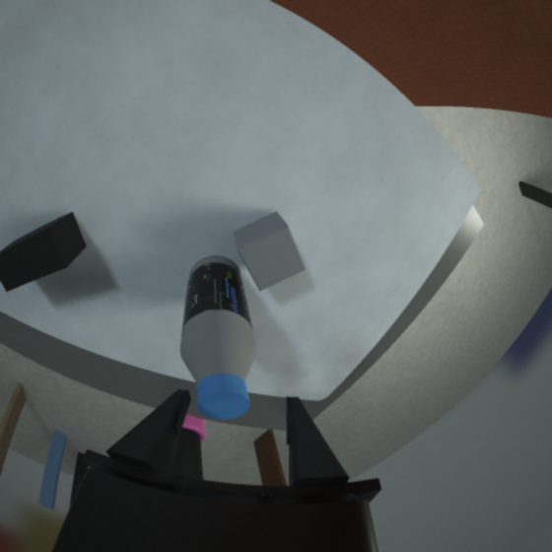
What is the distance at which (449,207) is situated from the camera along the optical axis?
0.877 ft

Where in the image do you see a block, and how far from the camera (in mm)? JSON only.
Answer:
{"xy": [40, 252], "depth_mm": 151}

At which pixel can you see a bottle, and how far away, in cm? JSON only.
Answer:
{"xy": [218, 337], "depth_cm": 14.9}

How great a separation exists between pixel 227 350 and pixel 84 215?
0.18 meters

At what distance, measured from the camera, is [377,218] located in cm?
25.4

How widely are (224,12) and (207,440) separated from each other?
8.094ft

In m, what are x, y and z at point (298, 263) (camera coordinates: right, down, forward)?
(0.018, -0.010, 0.210)

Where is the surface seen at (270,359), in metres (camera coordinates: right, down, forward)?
(-0.007, 0.107, 0.323)

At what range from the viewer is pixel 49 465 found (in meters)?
1.23

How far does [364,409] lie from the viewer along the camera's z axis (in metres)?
2.17

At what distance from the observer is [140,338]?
0.870ft

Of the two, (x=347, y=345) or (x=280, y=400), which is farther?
(x=280, y=400)

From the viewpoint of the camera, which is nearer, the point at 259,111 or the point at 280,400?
the point at 259,111

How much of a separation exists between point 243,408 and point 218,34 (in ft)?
0.88

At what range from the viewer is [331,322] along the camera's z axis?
313 mm

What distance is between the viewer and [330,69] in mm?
171

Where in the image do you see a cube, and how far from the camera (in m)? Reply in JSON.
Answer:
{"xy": [268, 250], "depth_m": 0.199}

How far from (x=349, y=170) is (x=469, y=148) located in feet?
4.86

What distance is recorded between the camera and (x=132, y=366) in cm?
28.5

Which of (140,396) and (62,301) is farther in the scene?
(140,396)
